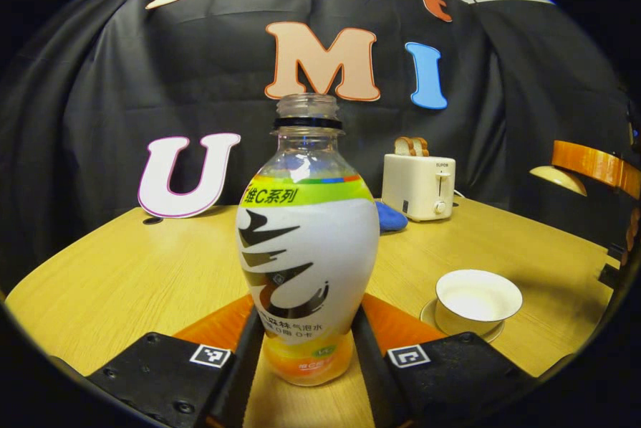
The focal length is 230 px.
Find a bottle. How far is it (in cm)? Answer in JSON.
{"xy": [307, 218], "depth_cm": 7.4}
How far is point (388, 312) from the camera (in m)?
0.099
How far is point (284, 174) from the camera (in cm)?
8.2
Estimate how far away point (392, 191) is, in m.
0.597
